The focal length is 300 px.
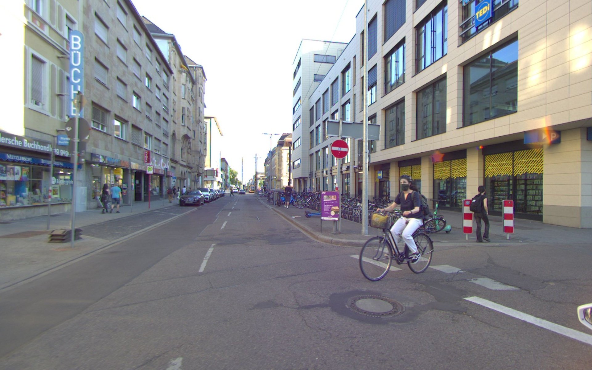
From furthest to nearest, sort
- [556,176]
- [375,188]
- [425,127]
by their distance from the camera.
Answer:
[425,127] → [375,188] → [556,176]

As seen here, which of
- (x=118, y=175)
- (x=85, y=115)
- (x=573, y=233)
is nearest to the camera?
(x=573, y=233)

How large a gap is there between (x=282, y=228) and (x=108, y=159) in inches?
643

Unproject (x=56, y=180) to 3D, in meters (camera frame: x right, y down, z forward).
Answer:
(-12.86, -0.32, 16.13)

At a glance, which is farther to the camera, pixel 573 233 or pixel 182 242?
pixel 573 233

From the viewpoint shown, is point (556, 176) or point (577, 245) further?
point (556, 176)

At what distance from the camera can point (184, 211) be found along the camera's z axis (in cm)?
2108

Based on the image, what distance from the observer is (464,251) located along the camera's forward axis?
7.64 metres

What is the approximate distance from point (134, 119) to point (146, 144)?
5914 millimetres

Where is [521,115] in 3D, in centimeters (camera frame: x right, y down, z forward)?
(940, -290, 1277)

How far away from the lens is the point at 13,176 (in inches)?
518

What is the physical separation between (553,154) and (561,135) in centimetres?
77

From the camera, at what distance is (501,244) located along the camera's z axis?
893 centimetres

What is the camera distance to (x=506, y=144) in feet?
50.3

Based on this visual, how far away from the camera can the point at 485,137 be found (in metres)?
14.7

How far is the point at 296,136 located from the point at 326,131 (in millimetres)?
58741

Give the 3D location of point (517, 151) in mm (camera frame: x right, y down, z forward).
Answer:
(10792, -1678, 14957)

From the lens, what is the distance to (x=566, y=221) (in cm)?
1228

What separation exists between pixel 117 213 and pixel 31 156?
4.68m

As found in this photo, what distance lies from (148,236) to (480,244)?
10.5 meters

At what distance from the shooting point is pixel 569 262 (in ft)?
22.0

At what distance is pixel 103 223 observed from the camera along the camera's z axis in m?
13.4
